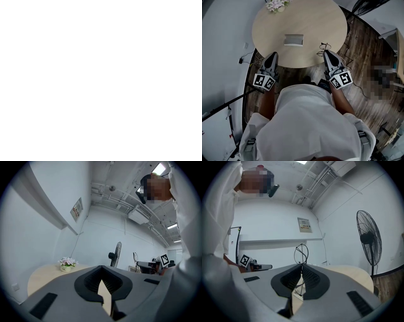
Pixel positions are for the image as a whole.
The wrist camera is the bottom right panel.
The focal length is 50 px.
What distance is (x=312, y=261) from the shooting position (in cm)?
126.7

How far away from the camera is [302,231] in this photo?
141.9 centimetres

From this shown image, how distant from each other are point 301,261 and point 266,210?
1.767 metres

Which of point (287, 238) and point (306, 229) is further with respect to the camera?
point (306, 229)

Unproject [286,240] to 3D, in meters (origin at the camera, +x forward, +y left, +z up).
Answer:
(1.144, 0.403, -0.001)

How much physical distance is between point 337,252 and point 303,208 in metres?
2.171

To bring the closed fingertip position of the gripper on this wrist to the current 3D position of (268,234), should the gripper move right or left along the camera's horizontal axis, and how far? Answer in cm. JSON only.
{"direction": "left", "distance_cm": 71.9}

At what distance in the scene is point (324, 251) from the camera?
1.610 metres

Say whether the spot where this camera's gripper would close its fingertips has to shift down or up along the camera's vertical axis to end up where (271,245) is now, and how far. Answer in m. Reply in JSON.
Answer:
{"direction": "down", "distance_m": 0.057}

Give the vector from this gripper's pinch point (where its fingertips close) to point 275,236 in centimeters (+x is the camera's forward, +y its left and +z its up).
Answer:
(85.3, 58.3, 15.5)

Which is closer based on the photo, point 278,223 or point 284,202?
point 278,223

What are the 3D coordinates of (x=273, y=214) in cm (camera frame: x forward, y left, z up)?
(110.4, 82.1, 73.5)

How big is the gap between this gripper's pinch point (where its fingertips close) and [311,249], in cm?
130.9

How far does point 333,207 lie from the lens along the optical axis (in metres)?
1.269

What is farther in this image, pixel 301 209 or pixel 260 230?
pixel 301 209

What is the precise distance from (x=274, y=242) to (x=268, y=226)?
404mm

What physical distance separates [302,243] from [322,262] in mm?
914

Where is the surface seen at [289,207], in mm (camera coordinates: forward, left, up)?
(1488, 486, 1191)

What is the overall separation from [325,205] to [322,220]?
0.604 m

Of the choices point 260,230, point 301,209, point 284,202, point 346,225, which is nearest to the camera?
point 260,230

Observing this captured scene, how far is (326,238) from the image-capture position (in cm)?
167.2

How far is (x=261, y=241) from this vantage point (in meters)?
0.825

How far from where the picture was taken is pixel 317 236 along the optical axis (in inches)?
63.14

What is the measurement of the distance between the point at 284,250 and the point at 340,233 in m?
1.655

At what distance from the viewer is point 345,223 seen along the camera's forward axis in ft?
3.513

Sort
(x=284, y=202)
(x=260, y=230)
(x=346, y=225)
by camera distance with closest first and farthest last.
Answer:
(x=260, y=230) < (x=346, y=225) < (x=284, y=202)

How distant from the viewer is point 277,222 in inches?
42.86
